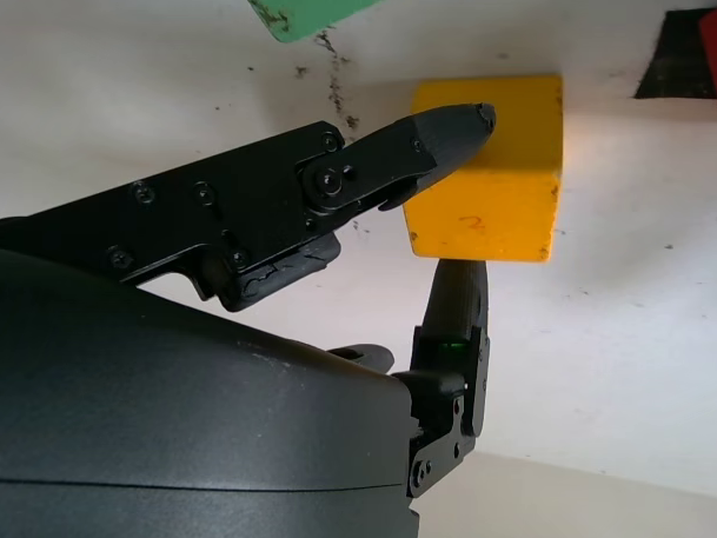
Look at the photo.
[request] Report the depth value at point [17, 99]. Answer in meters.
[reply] 0.217 meters, roughly.
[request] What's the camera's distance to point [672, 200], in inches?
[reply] 7.3 inches or so.
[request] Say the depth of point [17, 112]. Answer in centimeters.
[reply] It's roughly 22.5 centimeters from the lens.
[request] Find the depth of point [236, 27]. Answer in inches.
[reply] Its depth is about 6.4 inches.
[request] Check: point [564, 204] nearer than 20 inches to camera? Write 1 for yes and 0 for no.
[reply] 1
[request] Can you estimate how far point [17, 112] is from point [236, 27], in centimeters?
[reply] About 13.6 centimeters apart.
